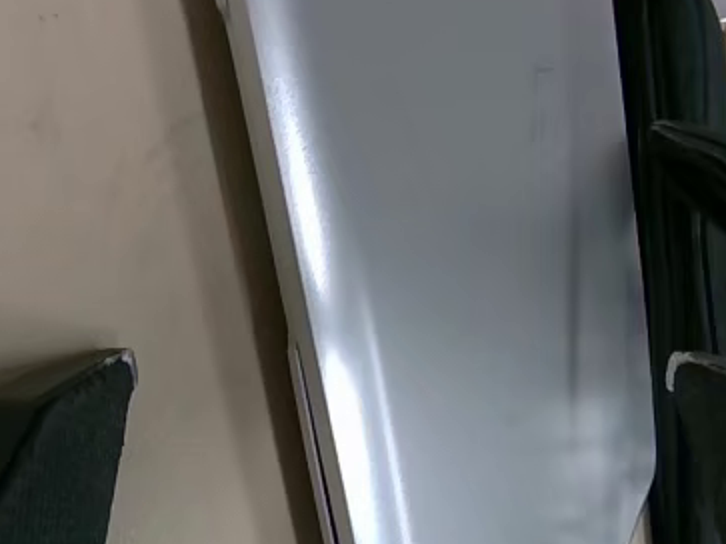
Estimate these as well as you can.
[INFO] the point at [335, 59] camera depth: 11.5 cm
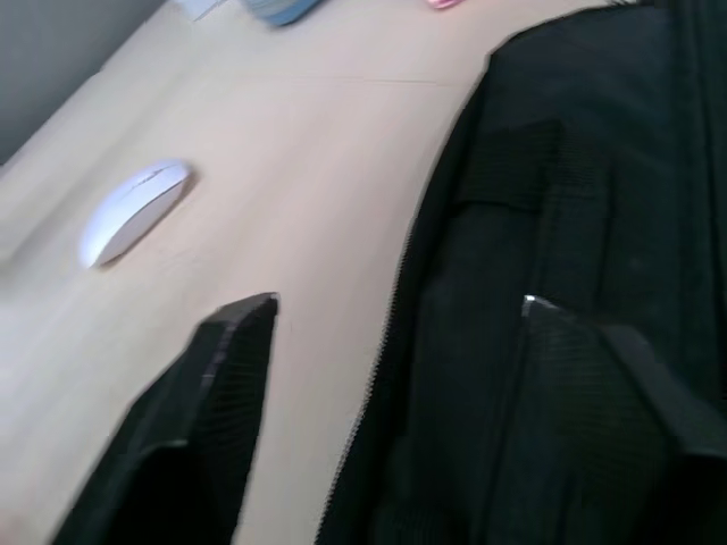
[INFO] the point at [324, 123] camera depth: 30.0 cm
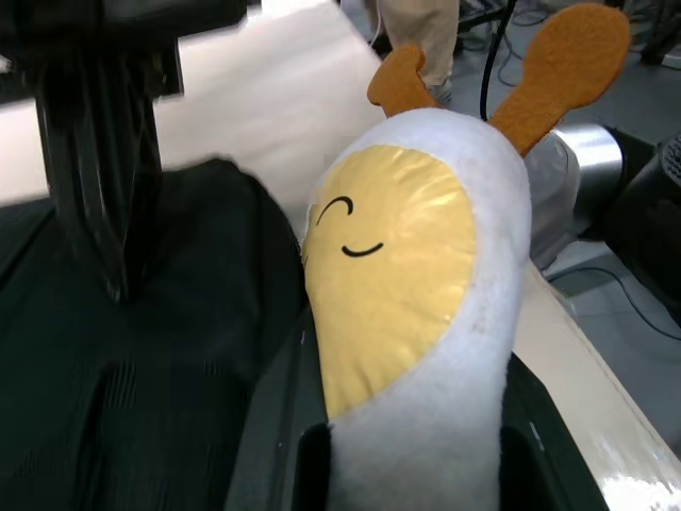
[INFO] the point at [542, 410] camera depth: 6.2 cm
